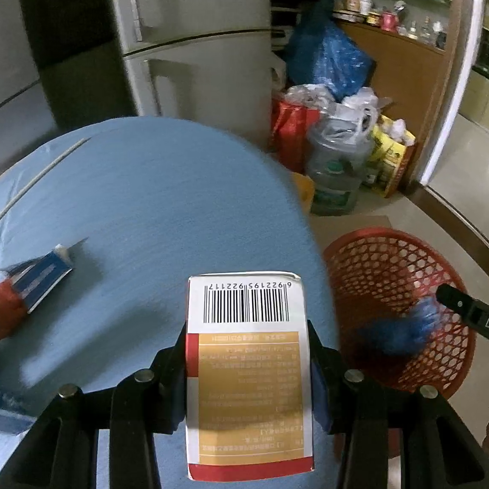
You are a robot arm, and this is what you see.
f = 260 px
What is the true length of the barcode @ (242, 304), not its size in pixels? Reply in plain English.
The length of the barcode @ (242, 304) is about 3.3 cm.
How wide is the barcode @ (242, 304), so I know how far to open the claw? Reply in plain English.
The physical width of the barcode @ (242, 304) comes out to 1.3 cm.
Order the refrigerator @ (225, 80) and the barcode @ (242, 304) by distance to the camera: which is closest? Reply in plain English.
Between the refrigerator @ (225, 80) and the barcode @ (242, 304), the one more in the foreground is the barcode.
